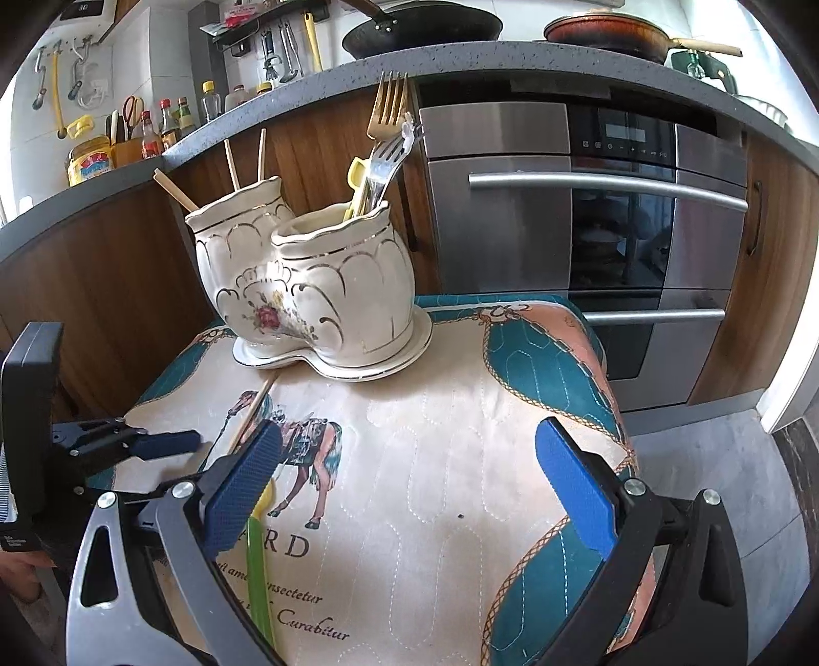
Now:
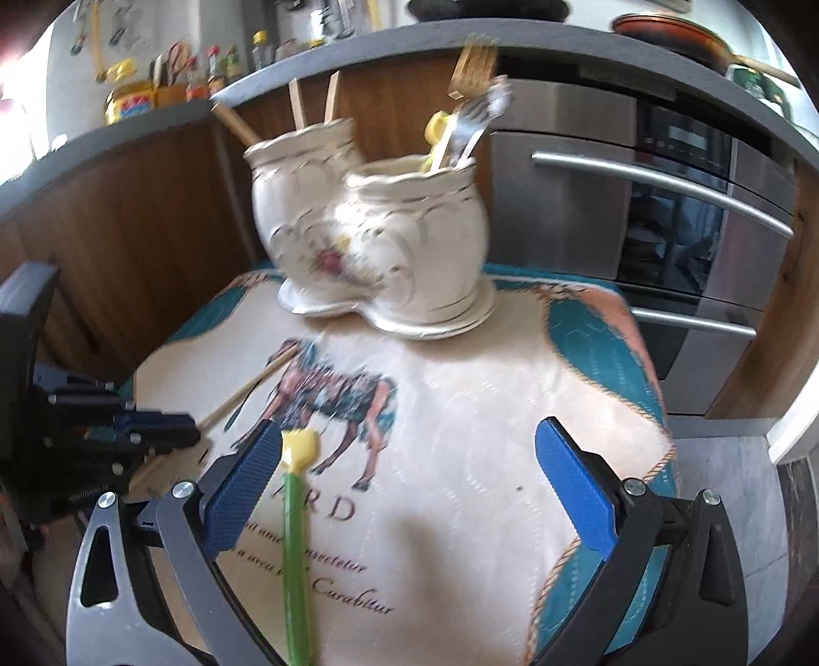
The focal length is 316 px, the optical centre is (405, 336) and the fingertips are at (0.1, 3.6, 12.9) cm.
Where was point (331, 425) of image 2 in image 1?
[284, 470]
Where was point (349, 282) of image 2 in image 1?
[289, 334]
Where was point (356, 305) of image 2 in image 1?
[300, 355]
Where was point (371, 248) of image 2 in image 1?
[299, 302]
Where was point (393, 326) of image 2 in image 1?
[334, 371]
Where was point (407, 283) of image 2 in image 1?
[337, 331]
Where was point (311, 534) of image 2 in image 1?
[273, 571]
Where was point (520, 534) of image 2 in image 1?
[463, 559]
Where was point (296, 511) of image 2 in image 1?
[258, 551]
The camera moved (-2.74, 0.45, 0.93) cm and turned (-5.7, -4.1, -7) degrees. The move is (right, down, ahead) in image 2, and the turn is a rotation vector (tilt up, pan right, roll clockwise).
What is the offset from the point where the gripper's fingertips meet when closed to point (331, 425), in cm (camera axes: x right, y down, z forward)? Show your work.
Same point in image 1: (284, 470)
Lens distortion: too large to triangulate
Estimated depth ≈ 17.6 cm
Right of the camera ≈ -4.3 cm
Down from the camera ≈ 5.2 cm
From the fingertips = (right, down, depth) - fingertips = (-4.3, 5.2, 17.6) - (0.1, 3.6, 12.9) = (-4.4, 1.6, 4.7) cm
Between the fingers? no
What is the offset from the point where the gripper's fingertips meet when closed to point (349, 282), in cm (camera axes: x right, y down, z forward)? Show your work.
Same point in image 1: (289, 334)
Lens distortion: too large to triangulate
Estimated depth ≈ 21.7 cm
Right of the camera = (x - centre x) * depth / focal length = (349 - 405) * 21.7 / 316 = -3.8 cm
Down from the camera = (y - centre y) * depth / focal length = (282 - 336) * 21.7 / 316 = -3.7 cm
From the fingertips = (right, down, depth) - fingertips = (-3.8, -3.7, 21.7) - (0.1, 3.6, 12.9) = (-3.9, -7.3, 8.8) cm
Between the fingers? no
